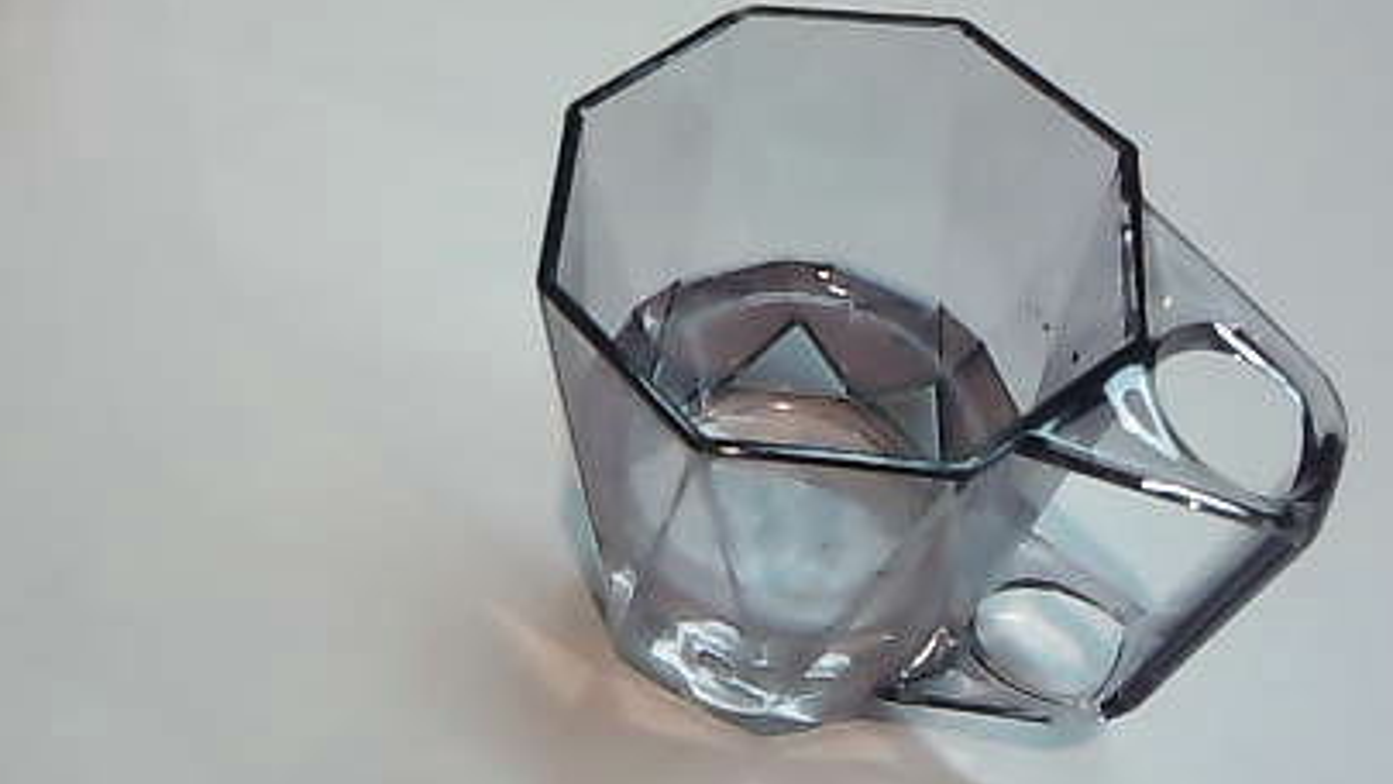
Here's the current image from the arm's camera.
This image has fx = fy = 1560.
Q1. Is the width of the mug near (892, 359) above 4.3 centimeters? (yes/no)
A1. Yes.

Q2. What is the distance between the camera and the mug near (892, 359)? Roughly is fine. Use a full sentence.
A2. The distance from the camera to the mug near (892, 359) is 27 centimeters.

